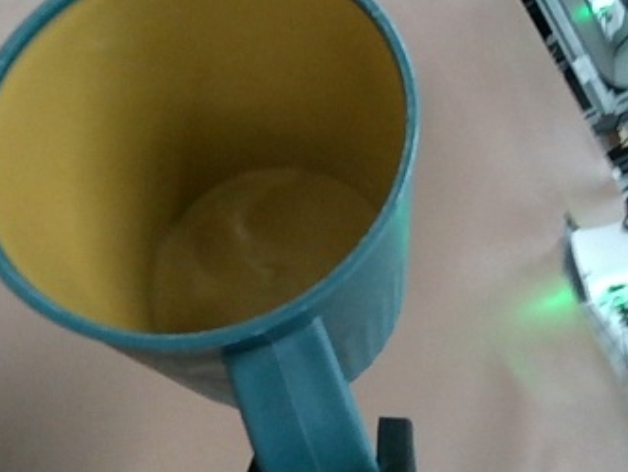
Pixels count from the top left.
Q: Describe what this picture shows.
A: A close view looks down into an empty mug, blue-green outside and yellow inside, above a plain pinkish-beige surface, with some equipment and green lights at the right edge.
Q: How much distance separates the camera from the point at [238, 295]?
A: The estimated depth of the point at [238, 295] from the camera is 6.9 inches.
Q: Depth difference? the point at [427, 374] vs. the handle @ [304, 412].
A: The point at [427, 374] sits deeper in the scene than the handle @ [304, 412], by 20.8 inches.
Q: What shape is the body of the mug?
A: The mug's body is roughly cylindrical, with a round opening.
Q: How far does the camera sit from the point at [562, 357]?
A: In camera coordinates, the point at [562, 357] has a depth of 37.5 inches.
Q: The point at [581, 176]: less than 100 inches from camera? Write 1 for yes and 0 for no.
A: 1
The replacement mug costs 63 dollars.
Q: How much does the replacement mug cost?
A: 63 dollars
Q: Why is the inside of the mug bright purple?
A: The inside of the mug isn't purple; it's yellow.
